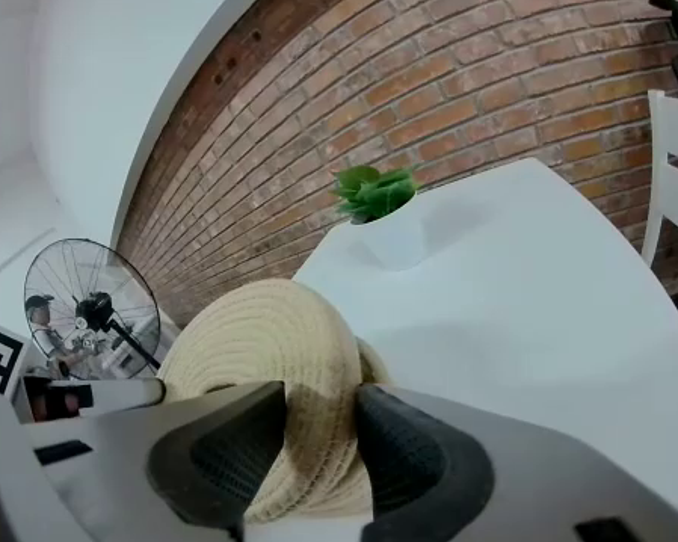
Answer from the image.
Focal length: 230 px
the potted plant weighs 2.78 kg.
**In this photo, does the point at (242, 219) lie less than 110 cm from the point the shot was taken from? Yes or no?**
yes

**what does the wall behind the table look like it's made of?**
reddish-brown bricks

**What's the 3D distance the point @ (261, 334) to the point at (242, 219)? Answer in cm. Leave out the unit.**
87.3

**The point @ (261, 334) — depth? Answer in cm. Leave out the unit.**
12.7

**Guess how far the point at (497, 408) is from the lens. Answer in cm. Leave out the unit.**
14.1

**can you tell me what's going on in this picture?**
a gripper is holding a cream-colored coiled woven item over a white table with a green plant in a white pot, with a brick wall and a fan in the background.

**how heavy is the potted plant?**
the potted plant weighs 2.78 kg.

